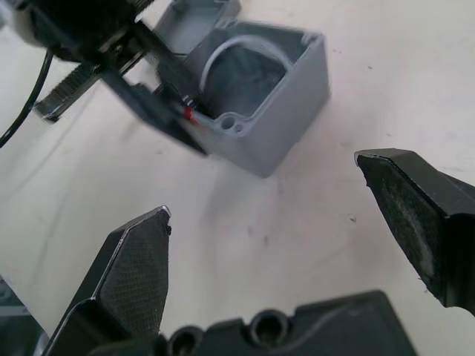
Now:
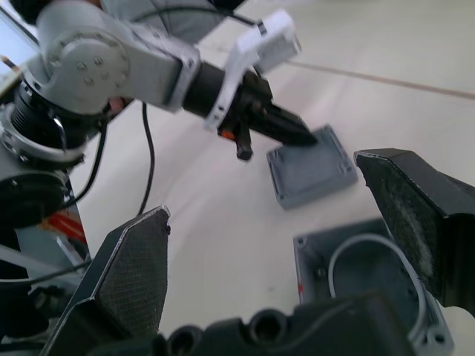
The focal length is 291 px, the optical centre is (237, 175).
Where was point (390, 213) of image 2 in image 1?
on the gripper
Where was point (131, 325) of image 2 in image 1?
on the gripper
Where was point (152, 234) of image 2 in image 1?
on the gripper
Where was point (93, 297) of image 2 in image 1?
on the gripper
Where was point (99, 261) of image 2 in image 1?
on the gripper
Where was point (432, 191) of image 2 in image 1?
on the gripper
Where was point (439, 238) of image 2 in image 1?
on the gripper
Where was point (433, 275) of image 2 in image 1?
on the gripper
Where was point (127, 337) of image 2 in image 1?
on the gripper
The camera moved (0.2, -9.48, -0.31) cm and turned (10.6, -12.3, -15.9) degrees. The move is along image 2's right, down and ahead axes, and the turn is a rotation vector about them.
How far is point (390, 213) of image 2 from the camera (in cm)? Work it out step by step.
Match in image 1: it moves with the camera, so can't triangulate
Depth by eye ≈ 8.3 cm
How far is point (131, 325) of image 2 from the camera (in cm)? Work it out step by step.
Match in image 1: it moves with the camera, so can't triangulate
Depth by eye ≈ 6.6 cm
